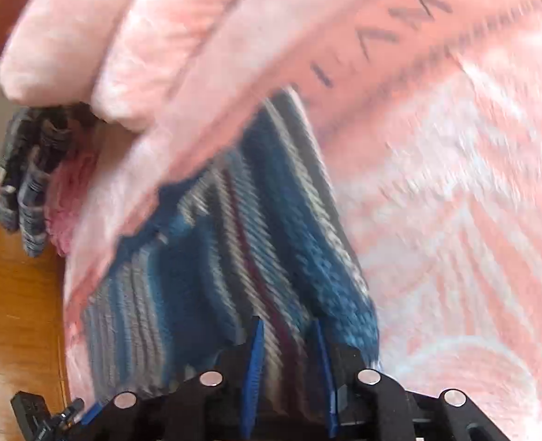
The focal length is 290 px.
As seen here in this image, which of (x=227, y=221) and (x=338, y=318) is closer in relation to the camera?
(x=338, y=318)

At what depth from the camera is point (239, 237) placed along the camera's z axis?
0.167 meters

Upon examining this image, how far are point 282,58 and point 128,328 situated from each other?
0.307m

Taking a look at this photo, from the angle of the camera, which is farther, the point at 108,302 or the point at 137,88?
the point at 137,88

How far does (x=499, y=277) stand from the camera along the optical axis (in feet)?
0.292

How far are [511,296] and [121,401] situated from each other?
0.486 feet

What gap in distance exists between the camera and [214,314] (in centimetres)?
17.1

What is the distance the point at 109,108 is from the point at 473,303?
49.0 cm

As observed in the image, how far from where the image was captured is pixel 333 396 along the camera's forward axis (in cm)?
7.1

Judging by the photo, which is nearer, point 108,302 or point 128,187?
point 108,302

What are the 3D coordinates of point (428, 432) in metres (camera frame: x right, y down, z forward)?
(0.047, 0.062, 0.057)

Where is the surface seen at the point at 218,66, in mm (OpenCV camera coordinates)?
(-69, -199, 325)

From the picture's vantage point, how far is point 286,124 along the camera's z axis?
15.7 cm

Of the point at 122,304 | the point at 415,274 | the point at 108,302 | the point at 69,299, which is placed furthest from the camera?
the point at 69,299

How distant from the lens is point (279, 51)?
240 mm

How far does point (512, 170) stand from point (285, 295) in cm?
12.5

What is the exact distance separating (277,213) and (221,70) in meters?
0.259

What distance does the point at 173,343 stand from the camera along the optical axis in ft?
0.654

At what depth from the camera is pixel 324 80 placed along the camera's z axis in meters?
0.189

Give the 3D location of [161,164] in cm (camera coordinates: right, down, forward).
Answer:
(-14.4, -7.5, 35.1)

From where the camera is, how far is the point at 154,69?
36.3 centimetres

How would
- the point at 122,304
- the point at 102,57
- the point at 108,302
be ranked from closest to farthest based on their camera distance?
the point at 122,304 < the point at 108,302 < the point at 102,57

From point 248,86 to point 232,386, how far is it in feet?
0.845
